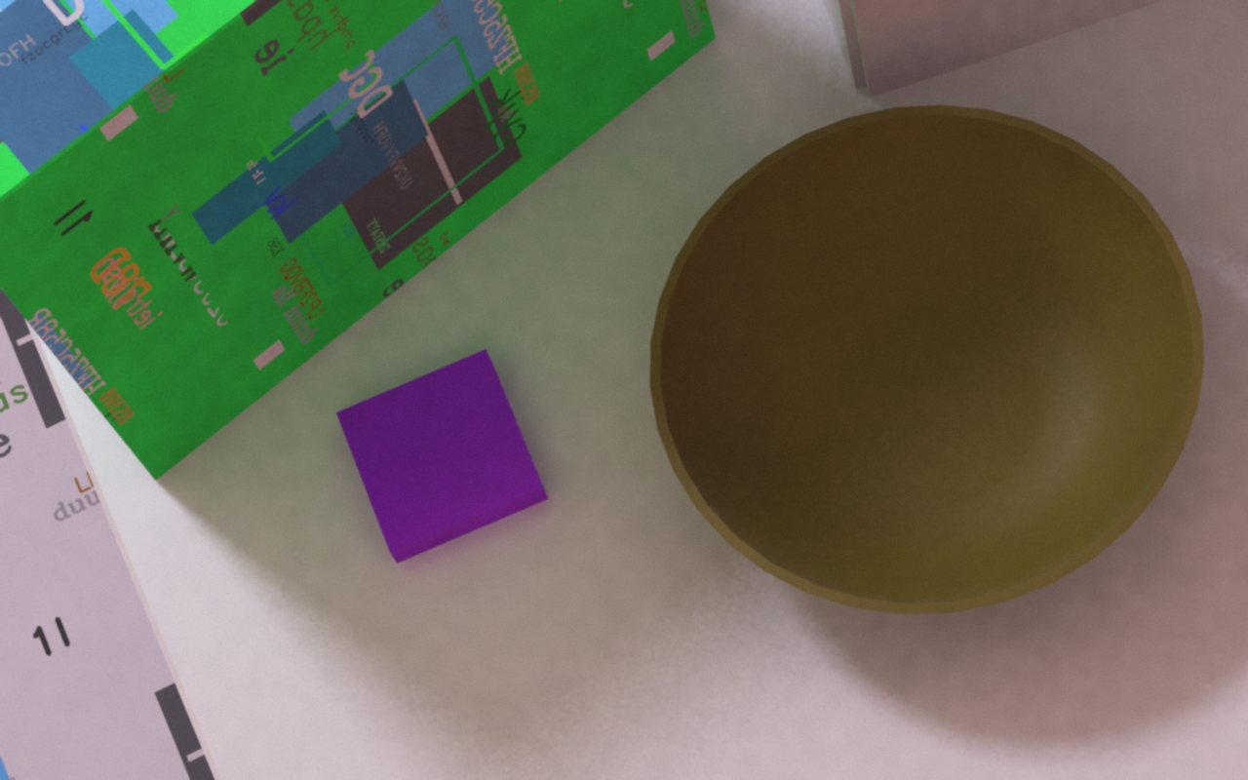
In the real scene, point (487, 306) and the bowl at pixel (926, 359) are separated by 5 in, point to point.
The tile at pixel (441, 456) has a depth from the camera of 37 in.
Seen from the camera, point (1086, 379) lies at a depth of 36 in.
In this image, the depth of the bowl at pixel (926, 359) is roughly 37 in.
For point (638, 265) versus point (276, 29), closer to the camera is point (276, 29).
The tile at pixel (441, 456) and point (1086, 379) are 7 in apart.
